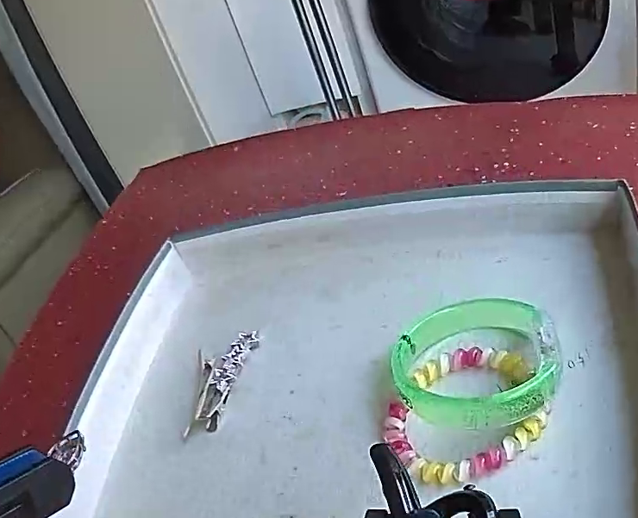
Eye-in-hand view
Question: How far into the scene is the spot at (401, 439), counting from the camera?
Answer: It's about 21.1 centimetres away.

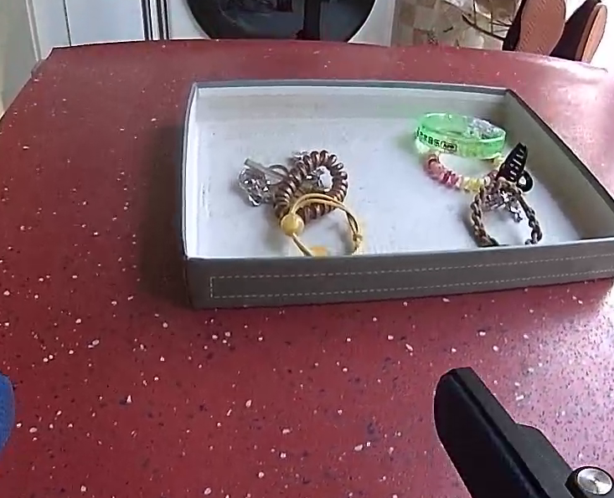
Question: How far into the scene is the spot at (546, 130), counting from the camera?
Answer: It's about 39.4 centimetres away.

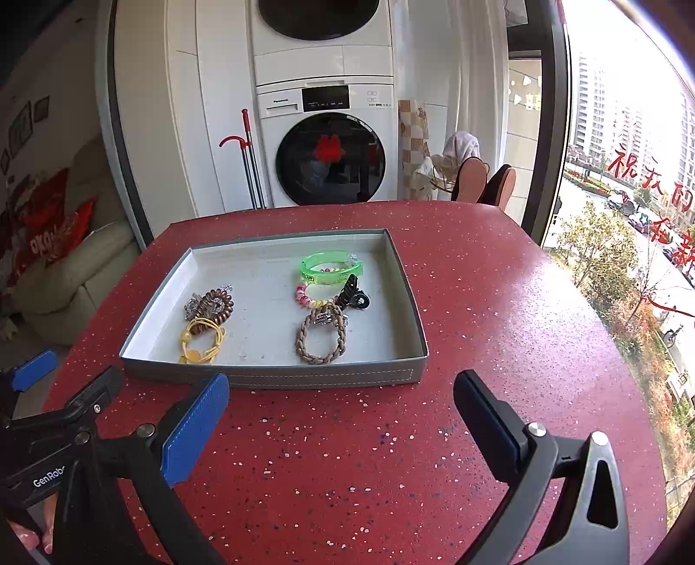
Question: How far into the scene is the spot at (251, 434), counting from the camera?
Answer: It's about 18.3 centimetres away.

